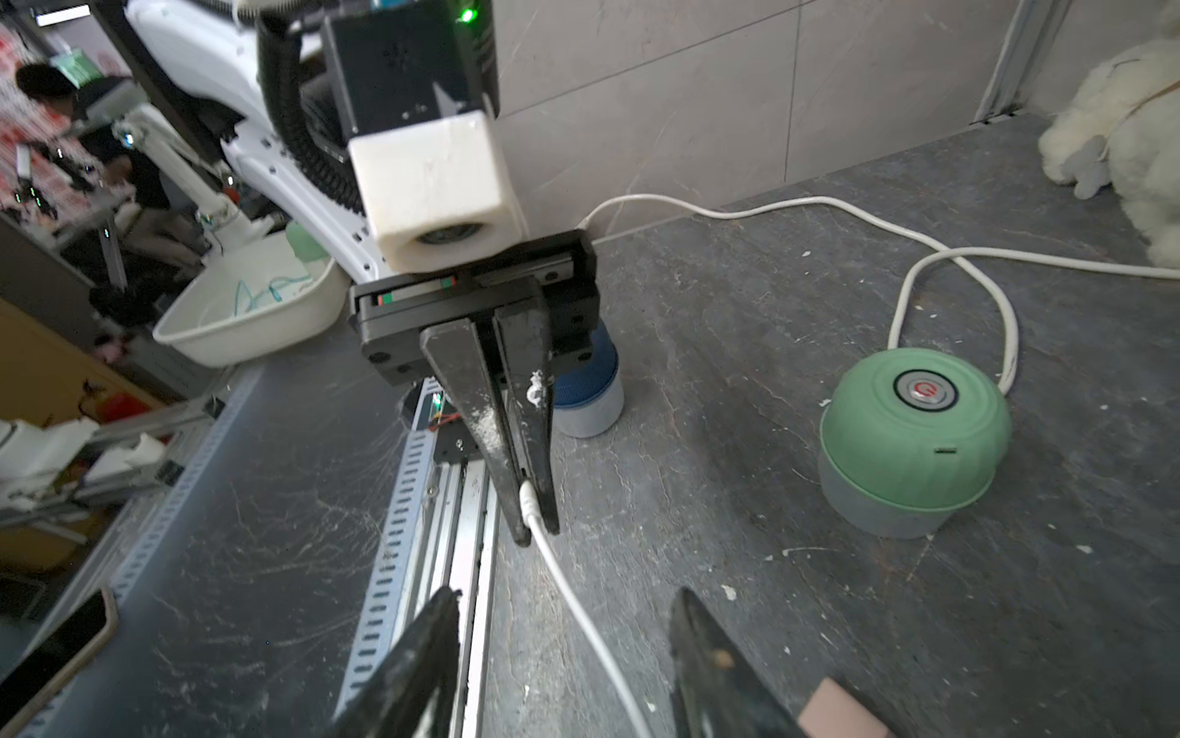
the mint green grinder z-depth	228 mm
the mint green grinder tip-to-tip length	121 mm
